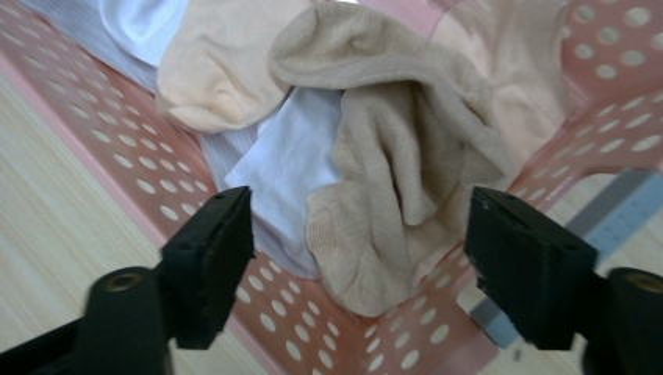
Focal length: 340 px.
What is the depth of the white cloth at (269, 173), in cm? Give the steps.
Actual size ≈ 5.1 cm
Endpoints: (236, 166), (325, 185)
Apparent size = √((325 − 236)² + (185 − 166)²) = 91 px
Distance = focal length × actual size / apparent size = 340 × 5.1 / 91 = 19.1 cm
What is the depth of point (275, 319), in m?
0.142
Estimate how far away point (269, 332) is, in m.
0.132
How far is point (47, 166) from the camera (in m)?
0.219
